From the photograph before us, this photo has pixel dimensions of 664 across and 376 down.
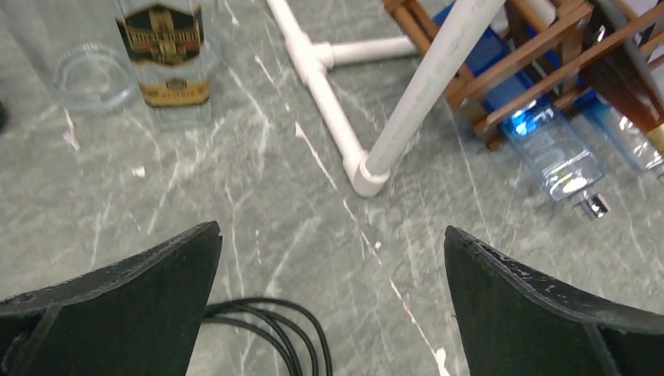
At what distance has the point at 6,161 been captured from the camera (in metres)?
0.384

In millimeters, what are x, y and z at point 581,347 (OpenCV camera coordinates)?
(41, 26, 61)

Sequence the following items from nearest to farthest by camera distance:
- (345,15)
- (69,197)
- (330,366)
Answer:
(330,366), (69,197), (345,15)

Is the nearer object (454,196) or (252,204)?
(252,204)

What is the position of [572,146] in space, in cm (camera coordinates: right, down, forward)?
(25.9, -4.4, 40.3)

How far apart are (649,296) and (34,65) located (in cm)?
71.6

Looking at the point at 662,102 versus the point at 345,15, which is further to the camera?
the point at 345,15

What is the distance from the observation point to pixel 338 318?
37.5 centimetres

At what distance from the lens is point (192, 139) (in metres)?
0.434

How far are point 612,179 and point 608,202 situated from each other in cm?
4.3

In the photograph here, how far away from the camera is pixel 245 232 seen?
1.301ft

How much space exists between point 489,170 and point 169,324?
1.529 feet

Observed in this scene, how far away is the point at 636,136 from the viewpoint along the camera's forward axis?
459 mm

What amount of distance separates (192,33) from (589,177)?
0.413m

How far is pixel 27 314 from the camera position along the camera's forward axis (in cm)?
6.3

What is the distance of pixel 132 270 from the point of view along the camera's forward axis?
9.6 cm

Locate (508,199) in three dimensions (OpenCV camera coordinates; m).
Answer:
(0.223, 0.015, 0.480)

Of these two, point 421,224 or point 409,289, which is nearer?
point 409,289

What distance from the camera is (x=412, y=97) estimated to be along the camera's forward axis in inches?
11.70

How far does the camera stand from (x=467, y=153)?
501mm

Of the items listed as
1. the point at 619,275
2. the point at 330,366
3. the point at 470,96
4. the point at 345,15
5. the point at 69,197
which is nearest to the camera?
the point at 470,96

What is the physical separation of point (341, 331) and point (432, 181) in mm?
210
